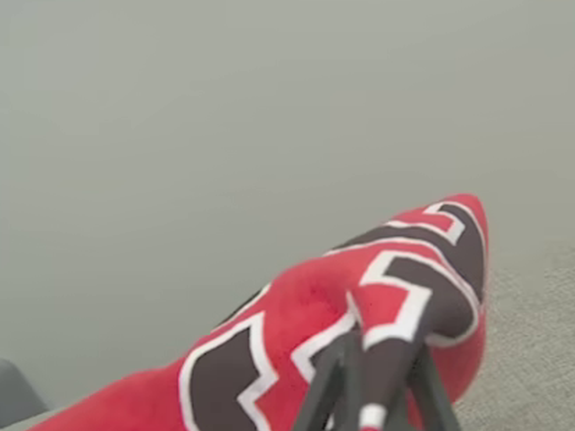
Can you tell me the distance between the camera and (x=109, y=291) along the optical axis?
0.593m

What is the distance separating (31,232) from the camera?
21.94 inches

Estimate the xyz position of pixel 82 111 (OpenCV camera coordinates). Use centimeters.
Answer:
(-14.5, -7.2, 52.3)

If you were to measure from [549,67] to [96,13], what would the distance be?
0.355 metres

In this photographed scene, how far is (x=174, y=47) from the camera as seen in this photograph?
20.23 inches

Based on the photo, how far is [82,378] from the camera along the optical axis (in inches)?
24.75

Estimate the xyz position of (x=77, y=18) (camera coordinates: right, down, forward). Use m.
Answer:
(-0.139, -0.130, 0.495)

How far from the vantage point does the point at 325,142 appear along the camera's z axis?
0.568 m

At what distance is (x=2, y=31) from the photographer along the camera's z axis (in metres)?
0.491

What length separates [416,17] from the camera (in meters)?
0.535

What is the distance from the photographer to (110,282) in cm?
59.0

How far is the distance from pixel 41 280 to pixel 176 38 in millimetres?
224

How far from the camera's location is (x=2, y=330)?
590 mm

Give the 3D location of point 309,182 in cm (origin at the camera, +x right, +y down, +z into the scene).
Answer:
(1.9, -2.6, 58.1)
